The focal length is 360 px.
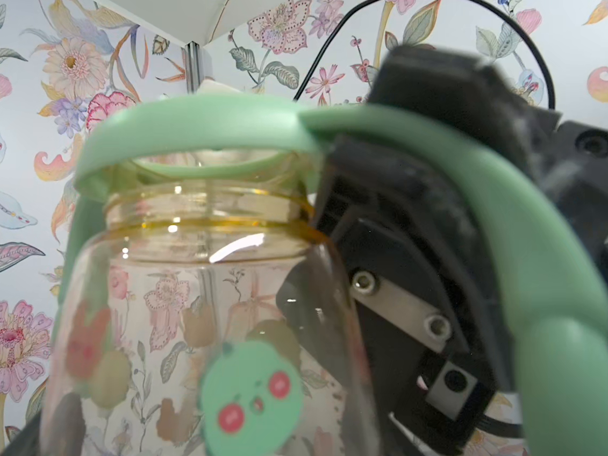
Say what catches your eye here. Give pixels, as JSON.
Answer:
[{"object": "clear printed baby bottle", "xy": [208, 342]}, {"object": "mint-green two-handled collar", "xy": [192, 115]}]

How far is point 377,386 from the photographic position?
0.374 ft

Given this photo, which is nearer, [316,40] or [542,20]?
[542,20]

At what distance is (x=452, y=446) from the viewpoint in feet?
0.367

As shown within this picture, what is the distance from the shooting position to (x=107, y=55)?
71.2 centimetres

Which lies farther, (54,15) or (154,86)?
(154,86)

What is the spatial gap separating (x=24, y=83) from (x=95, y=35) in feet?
0.702

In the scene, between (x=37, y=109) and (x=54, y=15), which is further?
(x=54, y=15)

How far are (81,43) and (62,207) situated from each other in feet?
1.097

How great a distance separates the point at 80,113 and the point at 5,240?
28.2 centimetres

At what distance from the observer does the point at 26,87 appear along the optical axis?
0.544 meters

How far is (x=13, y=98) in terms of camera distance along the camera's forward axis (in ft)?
1.717

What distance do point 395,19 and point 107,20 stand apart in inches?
24.27

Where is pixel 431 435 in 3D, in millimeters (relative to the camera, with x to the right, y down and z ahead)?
(33, 53, 114)

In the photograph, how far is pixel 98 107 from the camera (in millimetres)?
680

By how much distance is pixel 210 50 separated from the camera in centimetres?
94.9

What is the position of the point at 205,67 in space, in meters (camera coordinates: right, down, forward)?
(-0.276, -0.420, 0.954)

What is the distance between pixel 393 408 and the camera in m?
0.115
